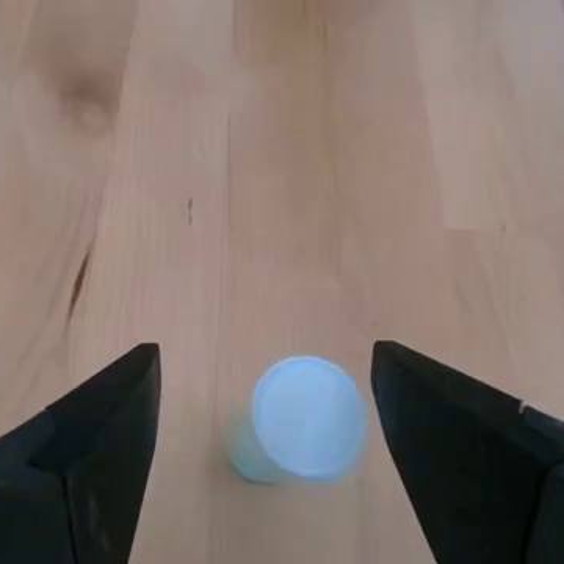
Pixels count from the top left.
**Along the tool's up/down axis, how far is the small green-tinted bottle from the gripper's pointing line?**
down by 1.4 centimetres

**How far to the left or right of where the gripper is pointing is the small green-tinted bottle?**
right by 0.7 centimetres

